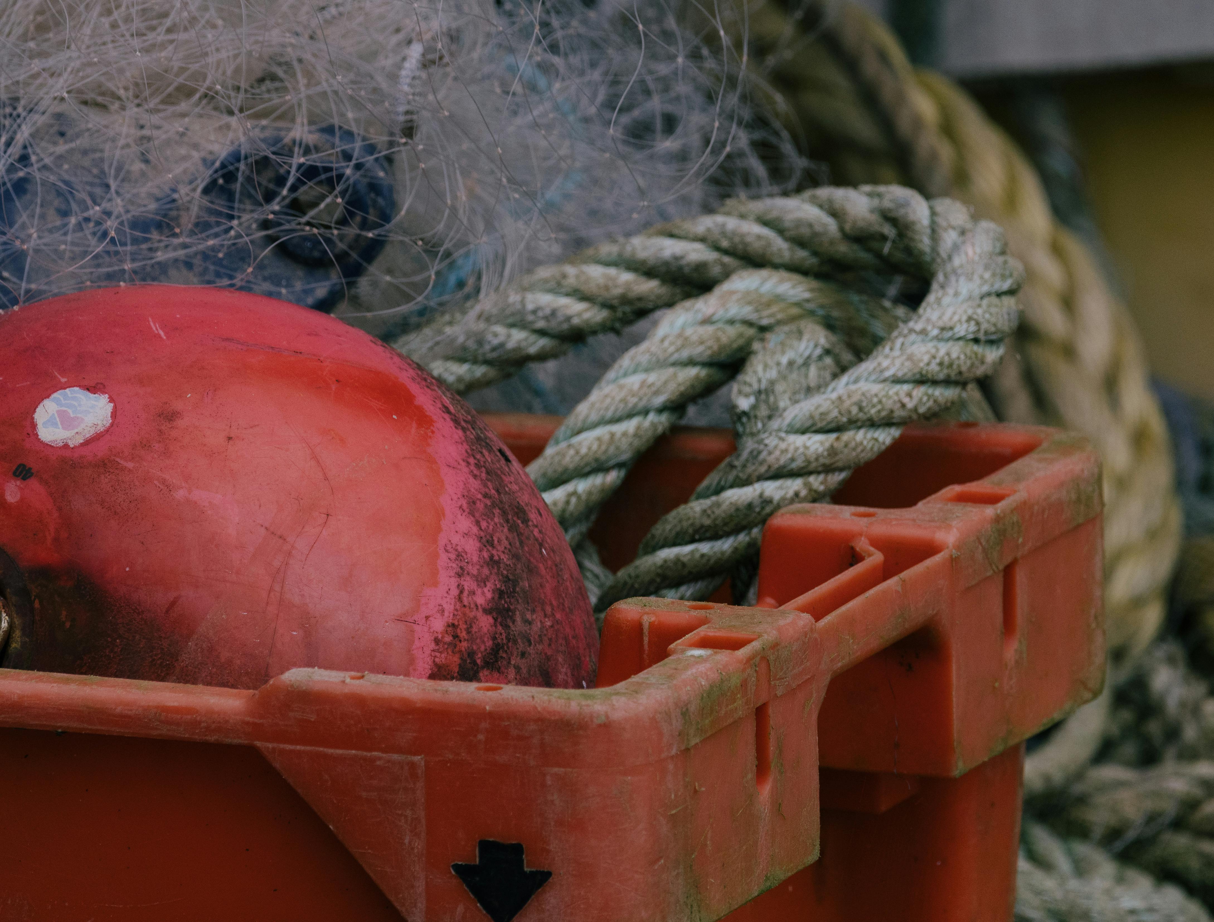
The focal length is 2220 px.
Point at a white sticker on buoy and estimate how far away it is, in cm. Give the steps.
Location: (73, 417)
Edges: (35, 425), (113, 406)
Span in the image = sqrt((113 - 35)**2 + (425 - 406)**2) = 80 px
Physical span ~ 2.7 cm
Distance from the camera = focal length * physical span / span in the image = 2220 * 2.7 / 80 = 74.9 cm
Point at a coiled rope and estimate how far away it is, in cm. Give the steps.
Location: (722, 338)
Edges: (455, 387), (1019, 270)
Span in the image = sqrt((1019 - 455)**2 + (387 - 270)**2) = 576 px
Physical span ~ 25.3 cm
Distance from the camera = focal length * physical span / span in the image = 2220 * 25.3 / 576 = 97.5 cm
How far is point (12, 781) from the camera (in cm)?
67.6
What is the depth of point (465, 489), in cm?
76.7
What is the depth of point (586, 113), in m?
1.077
